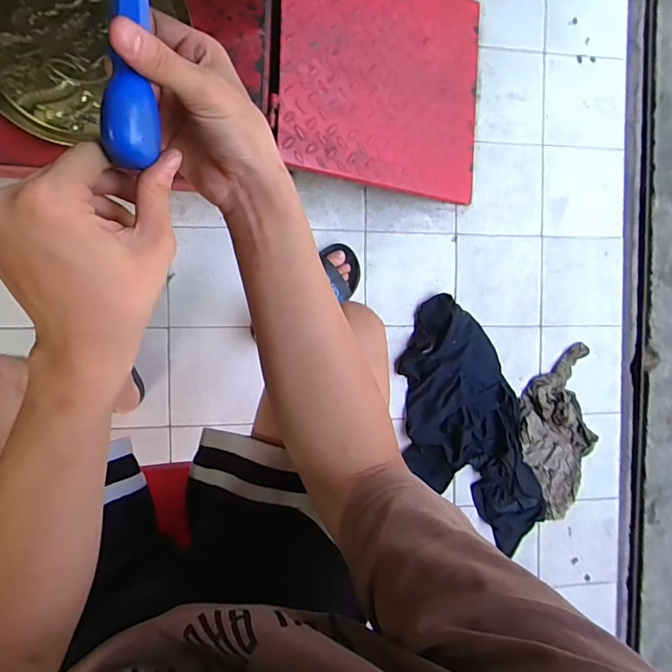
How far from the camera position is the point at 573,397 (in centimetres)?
101.6

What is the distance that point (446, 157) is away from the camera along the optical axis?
37.20 inches

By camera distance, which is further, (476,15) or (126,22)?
(476,15)

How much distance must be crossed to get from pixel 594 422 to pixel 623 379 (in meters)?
0.130

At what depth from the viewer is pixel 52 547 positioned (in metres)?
0.280

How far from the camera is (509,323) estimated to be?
1003 mm

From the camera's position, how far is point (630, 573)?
1089 mm

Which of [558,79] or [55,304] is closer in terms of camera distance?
[55,304]

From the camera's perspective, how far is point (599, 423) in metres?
1.032

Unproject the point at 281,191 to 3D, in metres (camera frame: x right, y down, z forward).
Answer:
(-0.037, -0.097, 0.305)

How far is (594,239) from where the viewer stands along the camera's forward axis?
3.387 feet

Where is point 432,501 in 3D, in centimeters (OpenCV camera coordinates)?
(7.0, 12.0, 32.8)

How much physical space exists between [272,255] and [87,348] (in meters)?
0.131

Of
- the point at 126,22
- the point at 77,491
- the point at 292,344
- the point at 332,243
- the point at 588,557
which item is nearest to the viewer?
the point at 126,22

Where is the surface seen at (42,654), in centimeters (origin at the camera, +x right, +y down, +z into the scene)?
(-18.8, 20.4, 29.1)

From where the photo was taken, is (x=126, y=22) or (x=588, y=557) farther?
(x=588, y=557)

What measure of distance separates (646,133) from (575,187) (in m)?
0.260

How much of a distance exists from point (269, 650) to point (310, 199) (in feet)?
2.657

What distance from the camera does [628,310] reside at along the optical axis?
107.8 cm

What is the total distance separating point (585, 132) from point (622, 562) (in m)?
0.996

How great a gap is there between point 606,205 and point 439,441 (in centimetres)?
67.6

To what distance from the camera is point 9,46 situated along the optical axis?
54.5 centimetres

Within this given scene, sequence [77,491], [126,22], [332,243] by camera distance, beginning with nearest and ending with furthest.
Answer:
1. [126,22]
2. [77,491]
3. [332,243]
